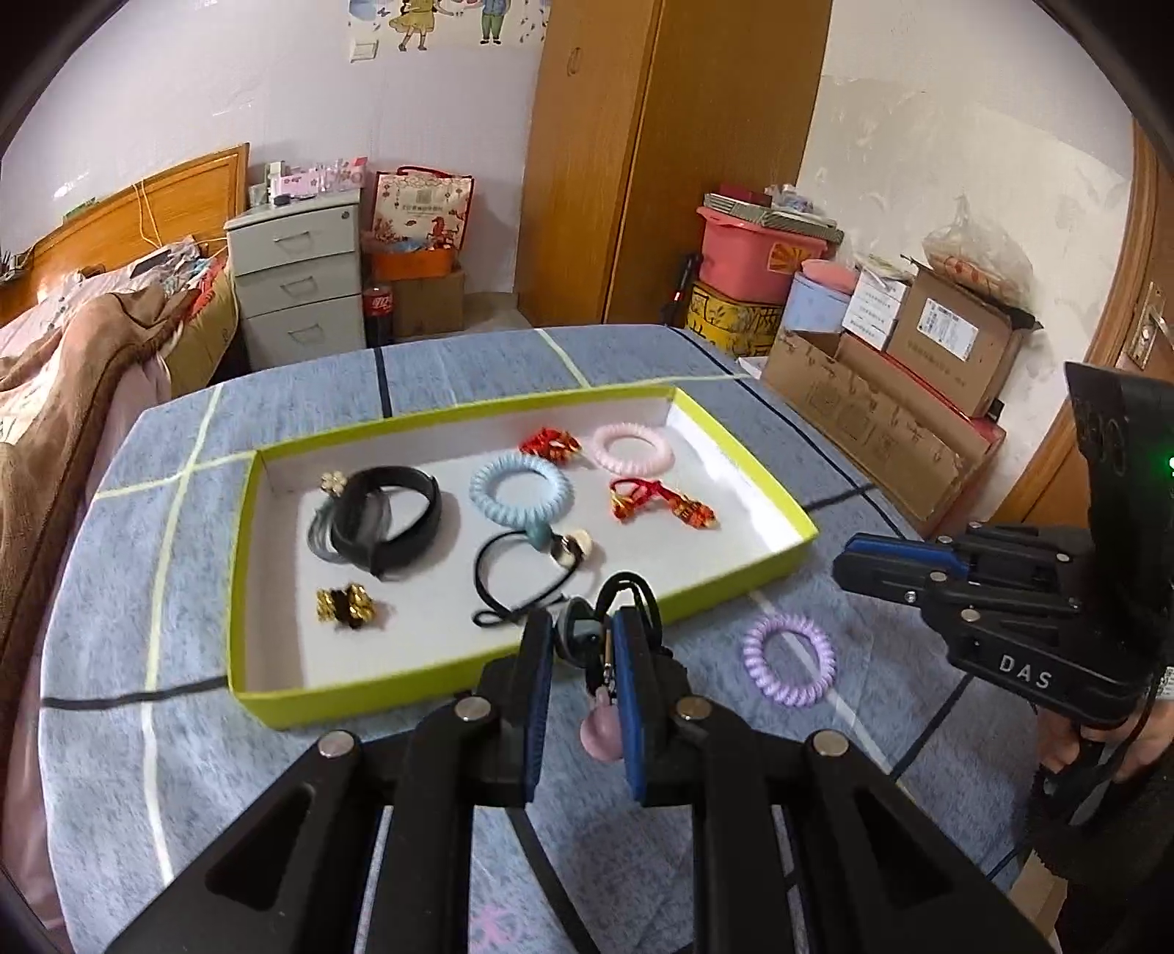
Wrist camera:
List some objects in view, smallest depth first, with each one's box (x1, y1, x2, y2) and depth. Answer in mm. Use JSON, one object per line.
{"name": "purple spiral hair tie", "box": [743, 614, 836, 708], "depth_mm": 180}
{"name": "black wristband", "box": [330, 467, 442, 578], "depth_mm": 187}
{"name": "light blue spiral hair tie", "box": [470, 451, 574, 549], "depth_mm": 220}
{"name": "pink spiral hair tie", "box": [586, 423, 674, 478], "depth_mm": 281}
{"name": "brown cardboard box", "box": [762, 333, 1001, 534], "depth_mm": 536}
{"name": "pink plastic bin", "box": [697, 206, 829, 305], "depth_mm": 896}
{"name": "gray drawer cabinet", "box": [225, 192, 365, 370], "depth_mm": 921}
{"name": "brown cardboard box", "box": [391, 265, 465, 341], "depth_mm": 1416}

